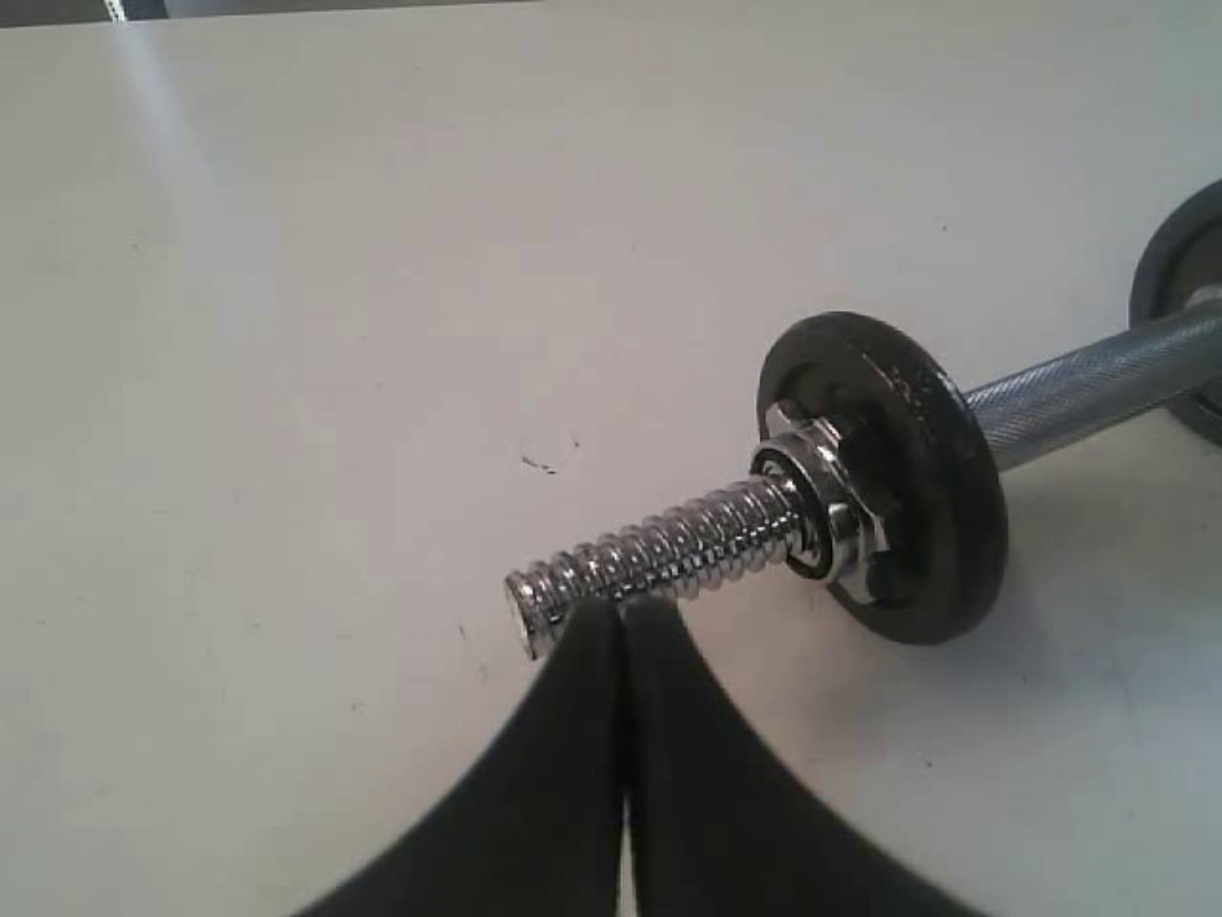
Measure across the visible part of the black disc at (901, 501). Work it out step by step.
Physical size ≈ 7.8 cm
Edge pixels: (818, 316), (961, 633)
Apparent size = √((961 − 818)² + (633 − 316)²) = 348 px
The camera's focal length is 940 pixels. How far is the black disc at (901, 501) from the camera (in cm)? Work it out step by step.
Distance from the camera = focal length × physical size / apparent size = 940 × 7.8 / 348 = 21.1 cm
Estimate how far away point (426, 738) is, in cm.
22.6
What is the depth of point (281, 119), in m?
0.513
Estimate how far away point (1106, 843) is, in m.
0.205
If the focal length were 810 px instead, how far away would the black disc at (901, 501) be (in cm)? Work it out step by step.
Distance from the camera = focal length × physical size / apparent size = 810 × 7.8 / 348 = 18.2 cm
